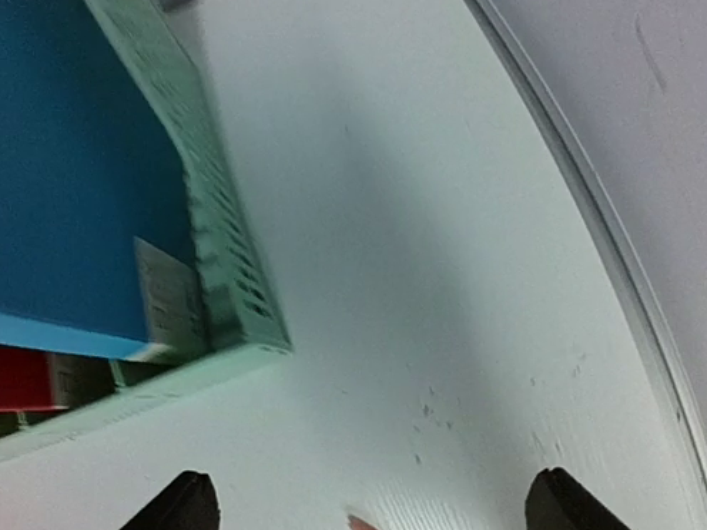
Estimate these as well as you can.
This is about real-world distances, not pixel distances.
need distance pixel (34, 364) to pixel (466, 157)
My estimate is 29.6 cm.
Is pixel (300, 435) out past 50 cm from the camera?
no
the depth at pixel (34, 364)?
Roughly 21.8 cm.
